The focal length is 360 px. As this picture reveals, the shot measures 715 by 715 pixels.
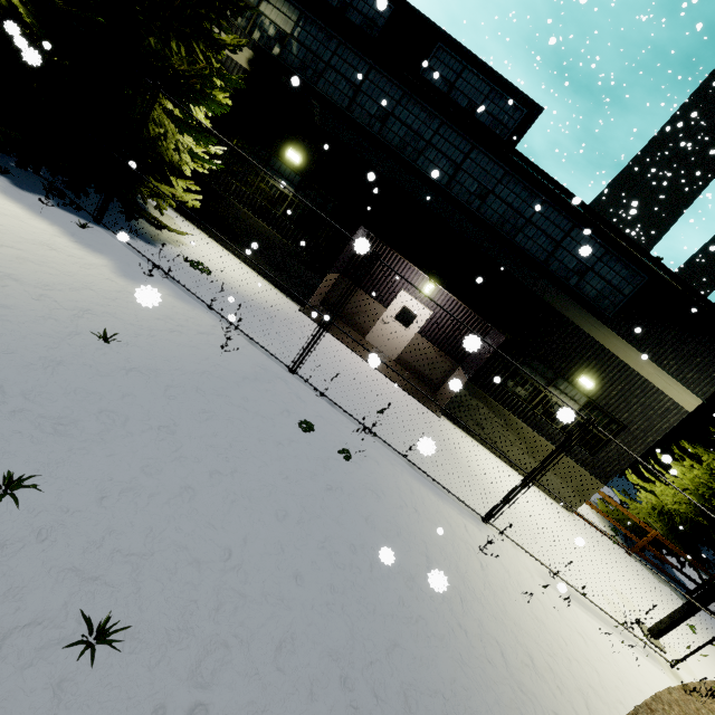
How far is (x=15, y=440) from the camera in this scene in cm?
317

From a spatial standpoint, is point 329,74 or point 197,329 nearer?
point 197,329

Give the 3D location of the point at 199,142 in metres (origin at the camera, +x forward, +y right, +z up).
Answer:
(8.81, -3.90, 5.30)

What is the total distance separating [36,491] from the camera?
9.68 ft

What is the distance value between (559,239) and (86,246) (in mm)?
12196

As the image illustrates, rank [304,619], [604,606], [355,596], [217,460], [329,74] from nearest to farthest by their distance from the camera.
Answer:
[304,619], [355,596], [217,460], [604,606], [329,74]

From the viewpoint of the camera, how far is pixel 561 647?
19.1ft

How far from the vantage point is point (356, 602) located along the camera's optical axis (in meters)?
4.03

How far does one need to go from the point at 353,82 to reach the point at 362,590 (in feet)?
42.7

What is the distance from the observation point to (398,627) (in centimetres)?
412

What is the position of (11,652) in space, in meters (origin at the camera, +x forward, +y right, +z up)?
(2.18, -2.11, -1.80)

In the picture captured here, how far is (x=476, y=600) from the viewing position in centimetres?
543

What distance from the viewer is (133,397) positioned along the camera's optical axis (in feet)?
14.6

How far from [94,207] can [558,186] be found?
12.3m

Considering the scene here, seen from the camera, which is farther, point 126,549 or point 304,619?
point 304,619

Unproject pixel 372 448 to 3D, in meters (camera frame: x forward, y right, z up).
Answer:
(7.31, 0.31, -1.86)

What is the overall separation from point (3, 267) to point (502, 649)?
8.57 m

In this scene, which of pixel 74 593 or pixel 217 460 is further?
pixel 217 460

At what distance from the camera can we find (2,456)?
3004mm

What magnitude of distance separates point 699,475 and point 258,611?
56.9ft

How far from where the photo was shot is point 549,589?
283 inches

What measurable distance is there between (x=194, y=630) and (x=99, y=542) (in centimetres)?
106

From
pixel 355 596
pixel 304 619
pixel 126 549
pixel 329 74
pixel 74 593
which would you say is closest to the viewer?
pixel 74 593
